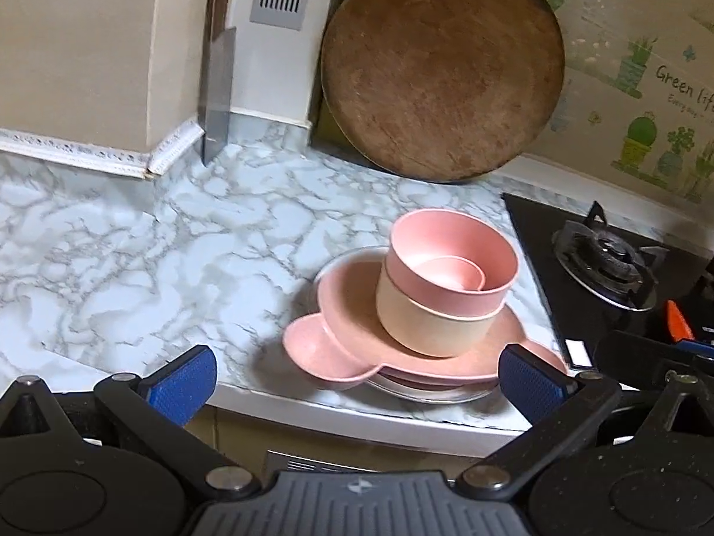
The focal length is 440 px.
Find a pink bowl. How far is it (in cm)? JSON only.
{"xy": [451, 258], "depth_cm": 39.3}
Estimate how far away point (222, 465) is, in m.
0.063
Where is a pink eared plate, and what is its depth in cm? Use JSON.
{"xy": [340, 352], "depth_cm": 33.0}
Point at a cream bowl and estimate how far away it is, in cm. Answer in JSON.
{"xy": [434, 322], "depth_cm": 33.5}
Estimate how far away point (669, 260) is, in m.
0.728
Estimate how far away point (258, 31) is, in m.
0.584
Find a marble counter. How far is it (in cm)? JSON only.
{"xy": [71, 252], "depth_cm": 39.3}
